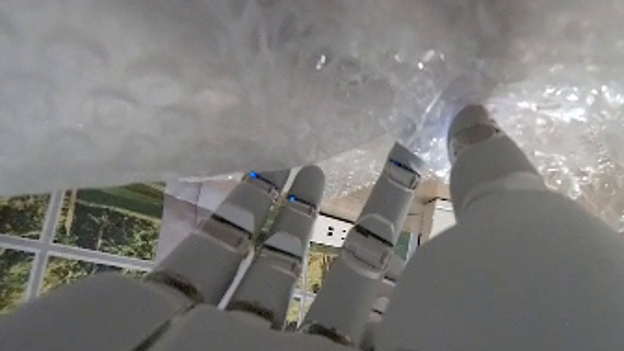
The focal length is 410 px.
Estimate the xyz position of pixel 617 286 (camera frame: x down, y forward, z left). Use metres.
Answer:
(0.013, 0.046, -0.039)

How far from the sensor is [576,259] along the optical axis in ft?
0.161

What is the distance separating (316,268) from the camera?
80.1 cm

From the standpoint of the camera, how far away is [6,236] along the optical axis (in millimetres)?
491

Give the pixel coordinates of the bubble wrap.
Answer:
[337,38]

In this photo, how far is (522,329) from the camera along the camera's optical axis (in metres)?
0.044

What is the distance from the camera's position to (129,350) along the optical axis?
2.54 inches

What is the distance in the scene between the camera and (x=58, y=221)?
0.522 m

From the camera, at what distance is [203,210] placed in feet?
2.084

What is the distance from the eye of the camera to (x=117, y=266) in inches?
21.87

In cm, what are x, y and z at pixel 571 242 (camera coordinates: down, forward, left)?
(0.8, 5.1, -3.6)
